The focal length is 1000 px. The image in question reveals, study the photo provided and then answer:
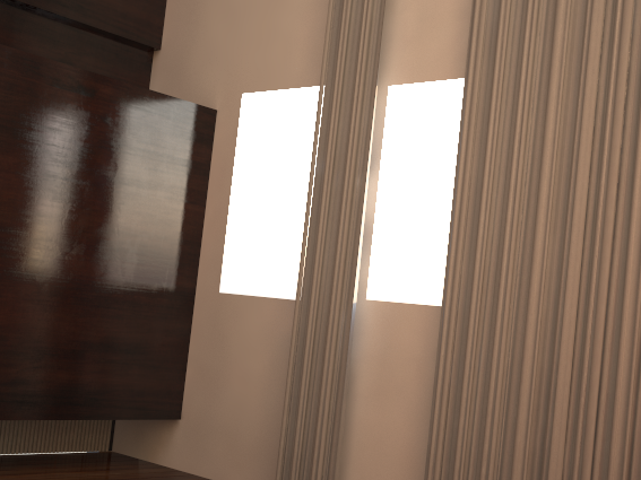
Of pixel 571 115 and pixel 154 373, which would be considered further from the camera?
pixel 154 373

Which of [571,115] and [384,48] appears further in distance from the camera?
[384,48]

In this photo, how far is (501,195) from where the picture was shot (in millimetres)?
4386

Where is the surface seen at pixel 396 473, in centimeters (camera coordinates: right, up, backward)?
(35, -108, -462)

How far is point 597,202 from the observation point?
13.3ft

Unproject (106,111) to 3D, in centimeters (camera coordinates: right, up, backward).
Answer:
(-111, 67, -522)

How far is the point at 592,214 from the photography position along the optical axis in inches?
161

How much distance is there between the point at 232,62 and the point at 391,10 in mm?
1146

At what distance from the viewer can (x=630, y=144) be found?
13.2 ft

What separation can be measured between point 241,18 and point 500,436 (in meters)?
2.86

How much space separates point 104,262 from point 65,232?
291 millimetres

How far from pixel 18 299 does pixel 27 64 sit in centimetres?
114

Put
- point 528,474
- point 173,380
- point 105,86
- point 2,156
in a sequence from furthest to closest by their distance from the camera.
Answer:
point 173,380
point 105,86
point 2,156
point 528,474

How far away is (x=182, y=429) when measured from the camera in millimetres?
5636

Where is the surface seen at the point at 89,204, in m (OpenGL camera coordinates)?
(-1.19, 0.18, -5.16)

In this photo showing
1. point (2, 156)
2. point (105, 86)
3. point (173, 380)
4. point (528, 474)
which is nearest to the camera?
point (528, 474)

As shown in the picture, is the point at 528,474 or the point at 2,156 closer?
the point at 528,474

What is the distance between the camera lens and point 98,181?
519cm

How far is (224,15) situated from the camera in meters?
5.86

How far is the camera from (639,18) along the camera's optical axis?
4.06 m

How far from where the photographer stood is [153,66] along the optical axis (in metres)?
6.25

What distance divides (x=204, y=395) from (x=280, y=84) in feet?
5.81

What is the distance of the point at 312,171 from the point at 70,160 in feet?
4.02
